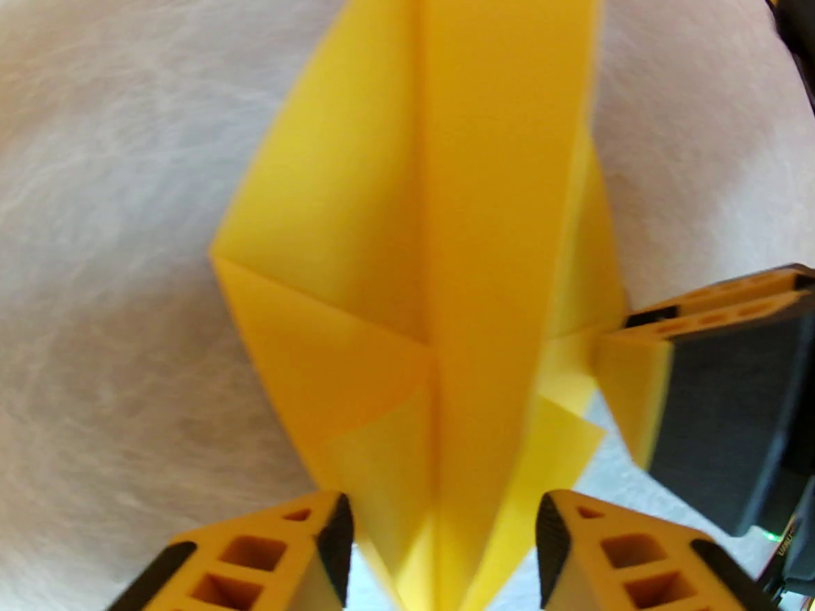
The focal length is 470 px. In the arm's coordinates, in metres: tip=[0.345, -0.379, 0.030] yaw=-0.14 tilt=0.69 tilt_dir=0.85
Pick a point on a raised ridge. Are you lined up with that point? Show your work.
Raised ridge: at (429, 180)
Going straight down, the gripper lands at: (385, 472)
Offset right in the image ≈ 0.012 m
Offset up in the image ≈ 0.071 m
Image right, in the arm's axes = (cos(yaw), sin(yaw)) = (cos(-0.14), sin(-0.14)) = (0.990, -0.140)
Image up, in the arm's axes = (-sin(yaw), cos(yaw)) = (0.140, 0.990)
Move = offset right × image right + offset up × image up = 0.012 × (0.990, -0.140) + 0.071 × (0.140, 0.990) = (0.022, 0.069) m
Target = tip + move = (0.345, -0.379) + (0.022, 0.069) = (0.367, -0.310) m
Length of the move = √(0.022² + 0.069²) = 0.072 m
Lined up (within 0.02 m)? 0.072 ≥ 0.02, so no
